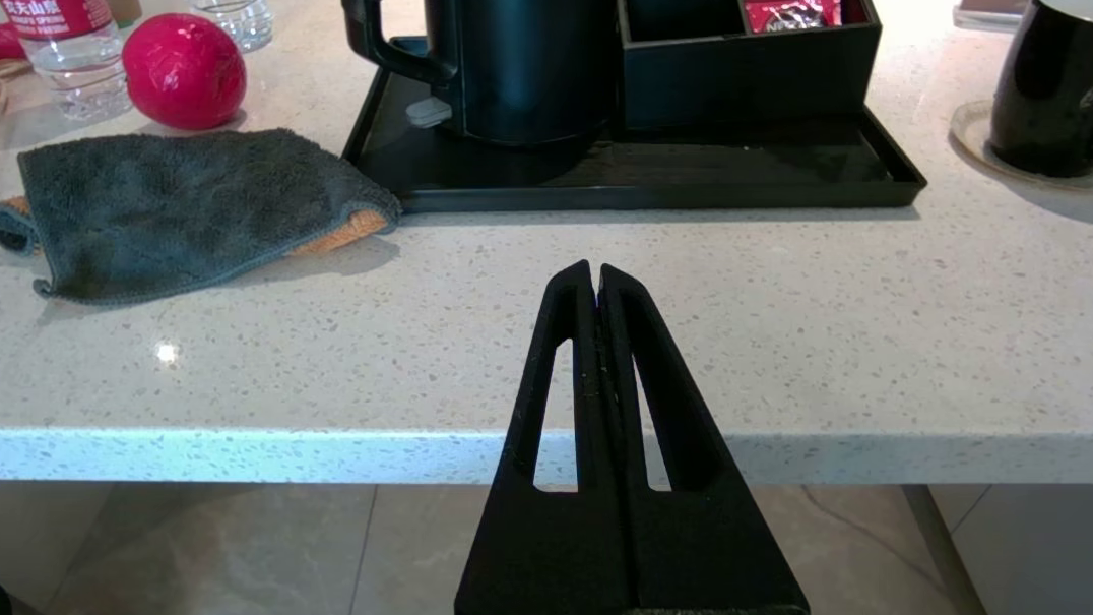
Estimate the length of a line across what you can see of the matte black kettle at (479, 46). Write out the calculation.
Actual span ≈ 17.6 cm
Opposite edges: (351, 46), (617, 46)
Apparent span = 617 − 351 = 266 px
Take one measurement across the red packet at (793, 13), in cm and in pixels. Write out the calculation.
Actual span ≈ 6.4 cm
Opposite edges: (748, 16), (841, 11)
Apparent span = √((841 − 748)² + (16 − 11)²) = 93 px
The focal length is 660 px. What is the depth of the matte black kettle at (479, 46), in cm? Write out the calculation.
Distance from the camera = focal length × actual span / apparent span = 660 × 17.6 / 266 = 43.7 cm
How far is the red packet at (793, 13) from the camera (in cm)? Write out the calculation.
Distance from the camera = focal length × actual span / apparent span = 660 × 6.4 / 93 = 45.4 cm
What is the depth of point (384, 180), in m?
0.441
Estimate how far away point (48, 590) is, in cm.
115.0
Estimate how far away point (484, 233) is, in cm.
40.2
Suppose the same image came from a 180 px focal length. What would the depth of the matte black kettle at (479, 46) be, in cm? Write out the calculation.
Distance from the camera = focal length × actual span / apparent span = 180 × 17.6 / 266 = 11.9 cm
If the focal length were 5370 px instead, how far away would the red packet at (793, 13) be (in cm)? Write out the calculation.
Distance from the camera = focal length × actual span / apparent span = 5370 × 6.4 / 93 = 369.5 cm
